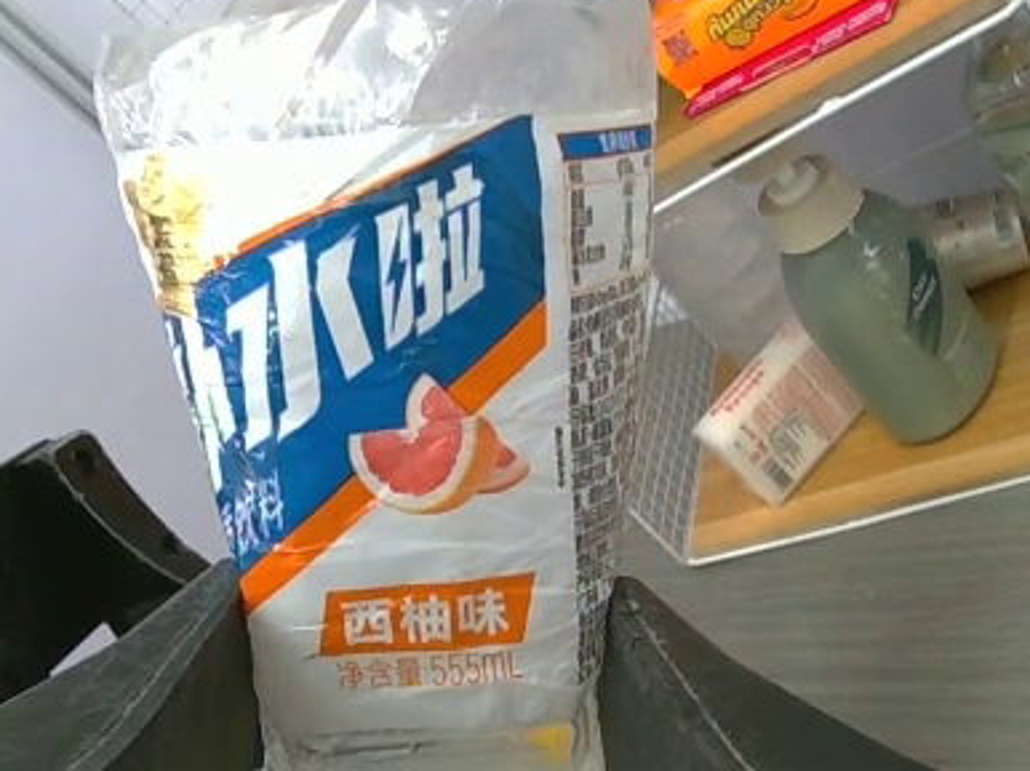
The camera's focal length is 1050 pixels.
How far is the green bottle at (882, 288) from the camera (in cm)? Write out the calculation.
Actual size ≈ 7.3 cm
Edge pixels: (811, 336), (935, 254)
Size in pixels = √((935 − 811)² + (336 − 254)²) = 149 px
Distance from the camera = focal length × actual size ÷ size in pixels = 1050 × 7.3 ÷ 149 = 51.4 cm
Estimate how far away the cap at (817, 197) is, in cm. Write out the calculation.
Actual size ≈ 4.0 cm
Edge pixels: (773, 223), (849, 180)
Size in pixels = √((849 − 773)² + (223 − 180)²) = 87 px
Distance from the camera = focal length × actual size ÷ size in pixels = 1050 × 4.0 ÷ 87 = 48.3 cm
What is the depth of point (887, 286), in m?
0.511
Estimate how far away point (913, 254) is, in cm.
51.6
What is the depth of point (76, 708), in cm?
9.3
